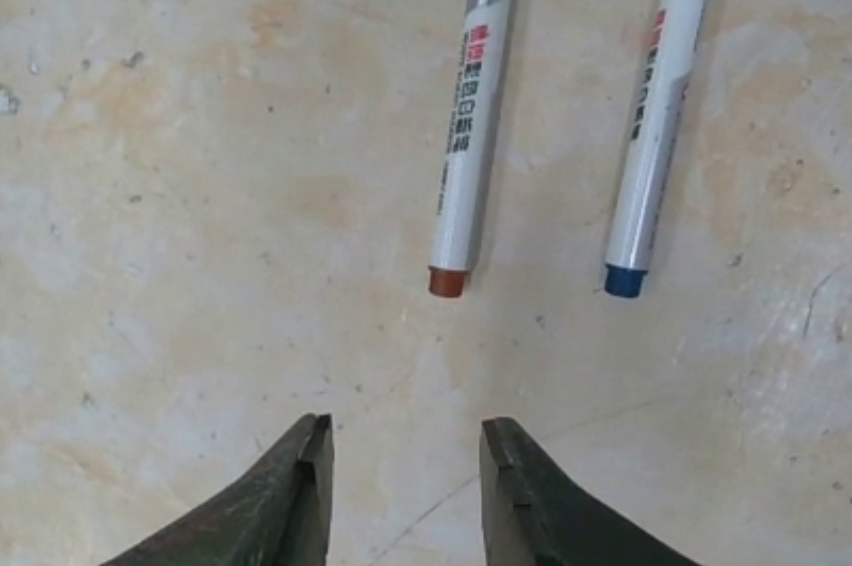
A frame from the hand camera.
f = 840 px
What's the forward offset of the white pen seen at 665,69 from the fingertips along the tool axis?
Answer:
about 83mm
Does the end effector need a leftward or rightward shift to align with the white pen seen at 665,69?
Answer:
right
